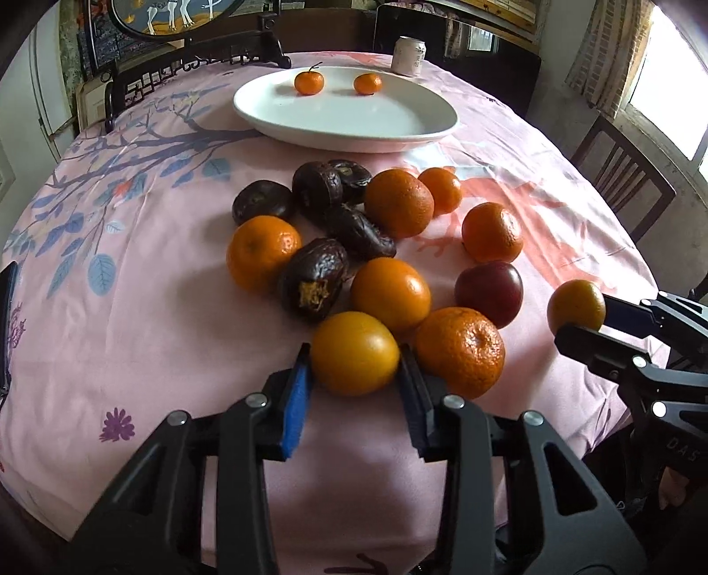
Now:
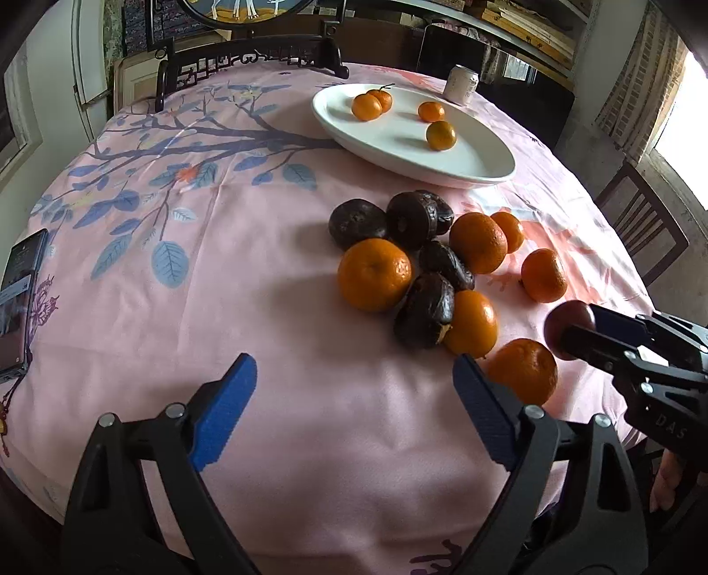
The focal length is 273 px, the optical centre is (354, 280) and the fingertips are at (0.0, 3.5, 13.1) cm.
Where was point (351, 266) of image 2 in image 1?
[233, 248]
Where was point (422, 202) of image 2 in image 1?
[318, 169]
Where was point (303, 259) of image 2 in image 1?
[210, 250]
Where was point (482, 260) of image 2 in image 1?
[399, 220]
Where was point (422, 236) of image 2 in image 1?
[326, 206]
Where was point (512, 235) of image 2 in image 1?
[444, 190]
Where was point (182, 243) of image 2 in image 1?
[111, 254]
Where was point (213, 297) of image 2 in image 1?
[133, 300]
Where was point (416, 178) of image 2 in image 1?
[337, 149]
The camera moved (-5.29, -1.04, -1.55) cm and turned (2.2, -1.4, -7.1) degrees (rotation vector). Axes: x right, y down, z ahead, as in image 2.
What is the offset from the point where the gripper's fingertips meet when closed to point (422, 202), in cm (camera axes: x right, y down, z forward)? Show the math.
Match in image 1: (318, 169)
Lens distortion: small
Without the rotation = (318, 169) rotated by (-2.2, 1.4, 7.1) degrees = (338, 178)
Disparity in x = 338 - 422 = -84 px
Pixels from centre = 338 - 354 = -16 px
Depth = (focal length * move right - pixels from centre * move ahead) / disparity = (273 * (-5.29) - (-16) * (-1.55)) / (-84) = (-1444.17 - 24.8) / (-84) = -1468.97 / (-84) = 17.5 cm
Right of the camera: about 4.6 cm
Down from the camera: about -5.2 cm
From the fingertips = (right, down, depth) - fingertips = (4.6, -5.2, 17.5) - (0.0, 3.5, 13.1) = (4.6, -8.7, 4.4) cm
Would the fingertips close on that exact spot? no
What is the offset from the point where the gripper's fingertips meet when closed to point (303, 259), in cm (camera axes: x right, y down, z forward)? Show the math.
Match in image 1: (210, 250)
Lens distortion: too large to triangulate
Estimated depth: about 17.3 cm
Right of the camera = (x - centre x) * depth / focal length = (303 - 354) * 17.3 / 273 = -3.2 cm
Down from the camera = (y - centre y) * depth / focal length = (259 - 280) * 17.3 / 273 = -1.3 cm
From the fingertips = (right, down, depth) - fingertips = (-3.2, -1.3, 17.3) - (0.0, 3.5, 13.1) = (-3.2, -4.8, 4.2) cm
Would the fingertips close on that exact spot? no
